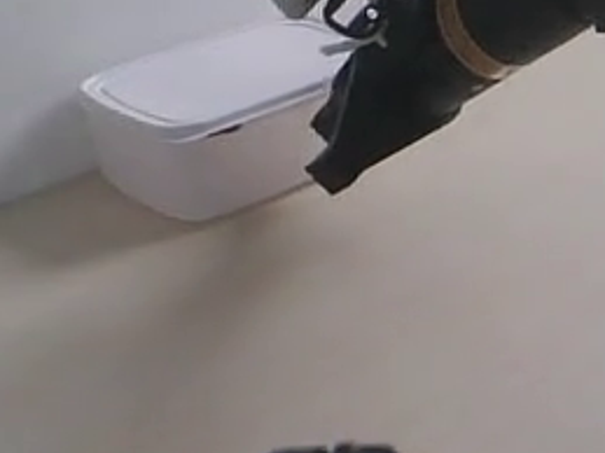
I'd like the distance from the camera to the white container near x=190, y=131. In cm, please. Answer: It's 57 centimetres away.
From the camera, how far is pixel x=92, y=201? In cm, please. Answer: 64 centimetres, roughly.
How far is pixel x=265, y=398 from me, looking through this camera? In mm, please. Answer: 451 millimetres from the camera.
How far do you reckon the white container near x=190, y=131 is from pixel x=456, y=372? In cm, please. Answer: My estimate is 20 centimetres.
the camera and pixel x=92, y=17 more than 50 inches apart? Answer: Nope.
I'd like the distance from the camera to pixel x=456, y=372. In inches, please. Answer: That's 18 inches.
